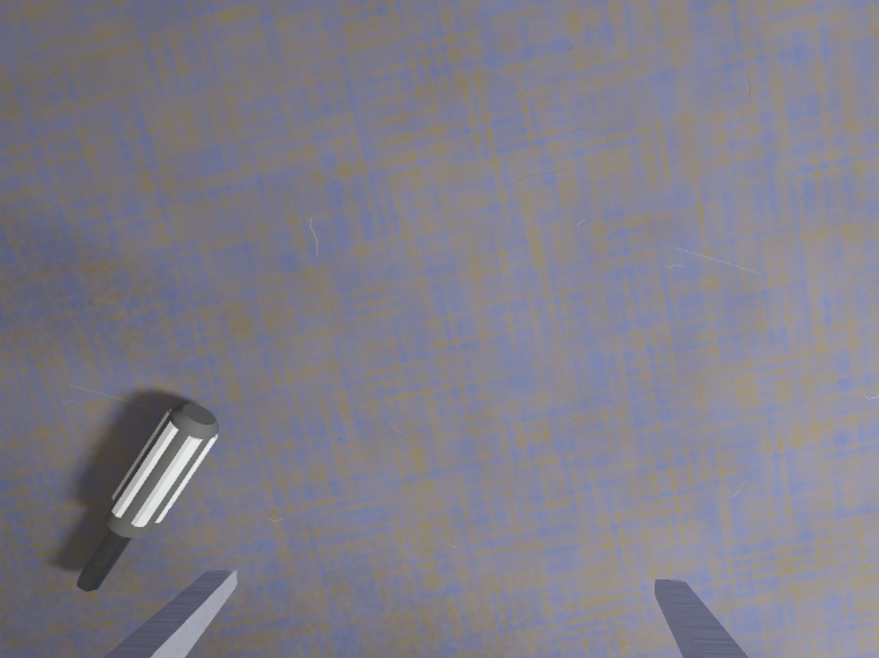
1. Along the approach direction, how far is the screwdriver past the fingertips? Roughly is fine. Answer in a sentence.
In the gripper's forward direction, the gap from the tips to the screwdriver measures 0.09 m.
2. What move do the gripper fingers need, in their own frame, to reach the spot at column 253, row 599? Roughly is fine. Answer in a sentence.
To land the fingertips on the spot at column 253, row 599, translate the gripper 0.10 m to the left, 0.08 m down and 0.11 m forward.
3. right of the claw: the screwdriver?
no
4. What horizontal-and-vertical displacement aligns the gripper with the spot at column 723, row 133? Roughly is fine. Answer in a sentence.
To aim the arm at the spot at column 723, row 133, jog it 0.10 m to the right and 0.12 m up.
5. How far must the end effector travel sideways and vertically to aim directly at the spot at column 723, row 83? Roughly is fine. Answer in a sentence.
To center the spot at column 723, row 83 on the tool axis, the gripper moves 0.10 m to the right and 0.14 m up.
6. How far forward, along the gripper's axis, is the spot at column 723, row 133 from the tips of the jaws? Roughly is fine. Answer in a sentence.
In the pointing direction, the distance still to close between the jaws and the spot at column 723, row 133 is 0.11 m.
